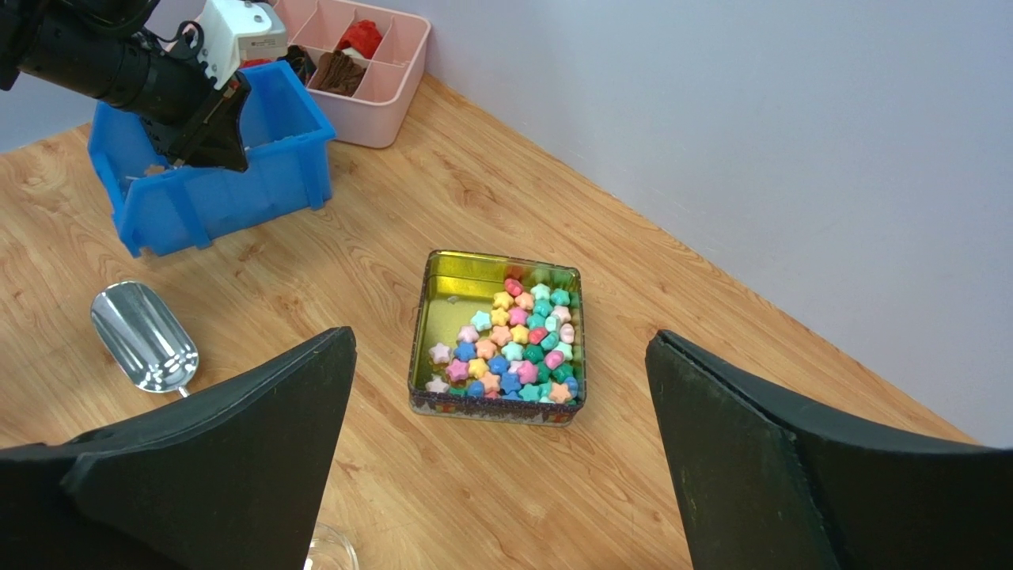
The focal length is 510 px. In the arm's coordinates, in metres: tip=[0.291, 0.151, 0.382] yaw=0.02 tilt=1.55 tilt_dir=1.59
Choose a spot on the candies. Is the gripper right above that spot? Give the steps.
Candies: at (517, 343)
Spot straight below the gripper: (430, 567)
Offset right in the picture ≈ 0.075 m
Offset up in the picture ≈ 0.215 m
Picture right, in the arm's axes = (cos(yaw), sin(yaw)) = (cos(0.02), sin(0.02)) = (1.000, 0.020)
Picture up, in the arm's axes = (-sin(yaw), cos(yaw)) = (-0.020, 1.000)
Move = offset right × picture right + offset up × picture up = 0.075 × (1.000, 0.020) + 0.215 × (-0.020, 1.000) = (0.071, 0.216) m
New position = tip + move = (0.291, 0.151) + (0.071, 0.216) = (0.362, 0.367) m
Length of the move = √(0.071² + 0.216²) = 0.227 m
Lined up (within 0.02 m)? 0.227 ≥ 0.02, so no
